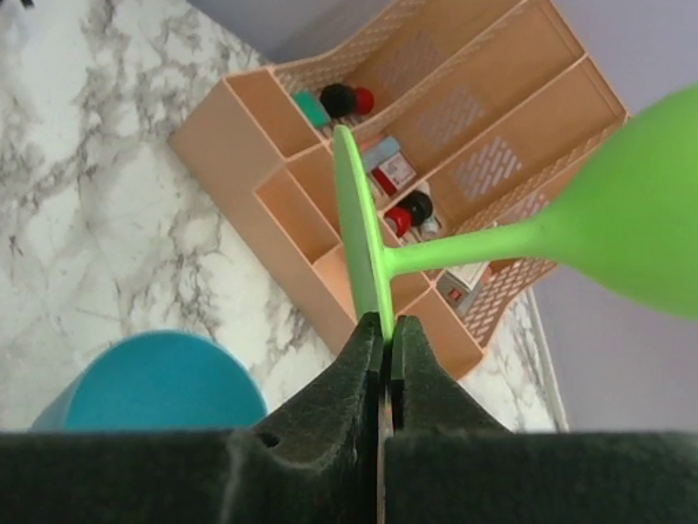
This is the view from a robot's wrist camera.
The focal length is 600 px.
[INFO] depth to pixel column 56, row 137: 46.0 centimeters
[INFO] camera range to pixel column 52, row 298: 40.0 centimeters
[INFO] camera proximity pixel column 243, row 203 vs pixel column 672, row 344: Pixel column 243, row 203
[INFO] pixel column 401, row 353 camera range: 11.4 centimeters
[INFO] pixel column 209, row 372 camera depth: 25.9 centimeters
